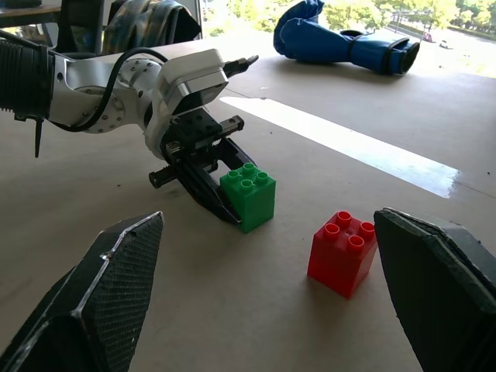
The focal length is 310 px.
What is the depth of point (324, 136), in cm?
35.4
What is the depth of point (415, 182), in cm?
28.2
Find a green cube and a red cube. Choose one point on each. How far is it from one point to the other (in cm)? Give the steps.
Green cube: at (249, 187), depth ≈ 22.1 cm
Red cube: at (345, 243), depth ≈ 17.9 cm
Difference in the image plane ≈ 6.4 cm
Depth difference = 22.1 - 17.9 = 4.2 cm
Straight-line distance = √(difference in the image plane² + depth difference²) = √(6.4² + 4.2²) = 7.7 cm
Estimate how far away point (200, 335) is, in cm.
17.2
